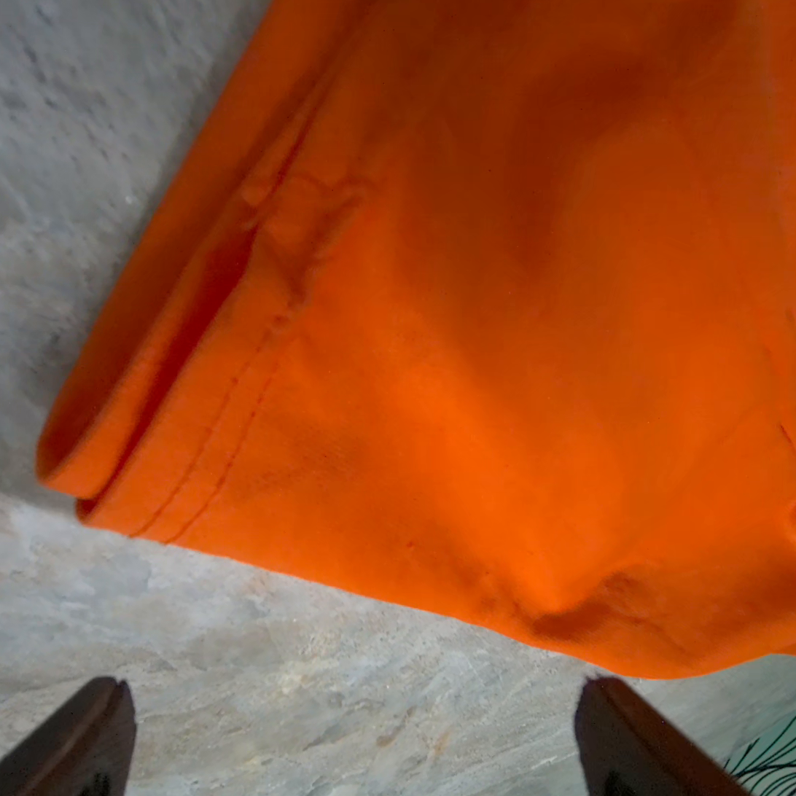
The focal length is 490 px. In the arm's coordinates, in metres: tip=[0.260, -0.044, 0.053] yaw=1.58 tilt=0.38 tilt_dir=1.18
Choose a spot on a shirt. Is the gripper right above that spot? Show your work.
Shirt: at (571, 321)
Spot straight below the gripper: (302, 546)
Gap right in the image ≈ 0.069 m
Gap up in the image ≈ 0.047 m
Image right, in the arm's axes = (cos(yaw), sin(yaw)) = (cos(1.58), sin(1.58)) = (-0.009, 1.000)
Image up, in the arm's axes = (-sin(yaw), cos(yaw)) = (-1.000, -0.009)
Move = gap right × image right + gap up × image up = 0.069 × (-0.009, 1.000) + 0.047 × (-1.000, -0.009) = (-0.048, 0.069) m
Target = tip + move = (0.260, -0.044) + (-0.048, 0.069) = (0.212, 0.025) m
Length of the move = √((-0.048)² + 0.069²) = 0.084 m
Lined up (within 0.02 m)? 0.084 ≥ 0.02, so no
